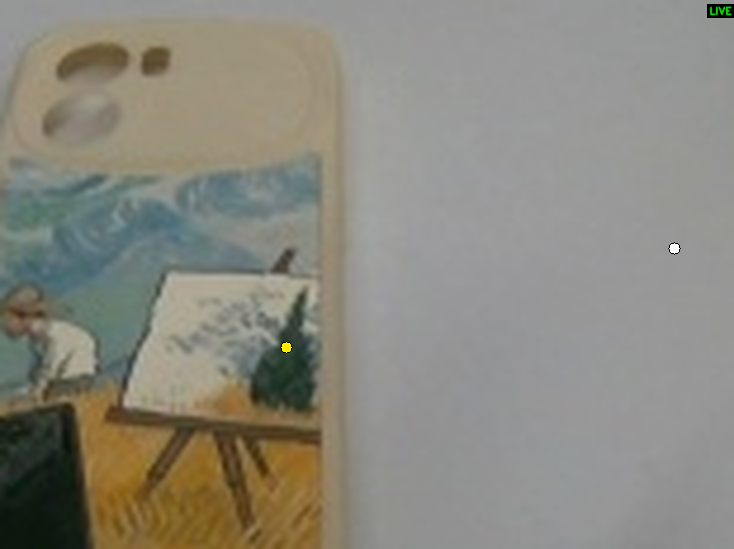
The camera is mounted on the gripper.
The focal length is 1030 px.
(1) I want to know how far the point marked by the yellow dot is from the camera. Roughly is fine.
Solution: 225 mm
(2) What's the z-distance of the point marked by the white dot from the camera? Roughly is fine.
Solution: 255 mm
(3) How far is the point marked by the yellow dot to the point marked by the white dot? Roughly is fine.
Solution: 102 mm
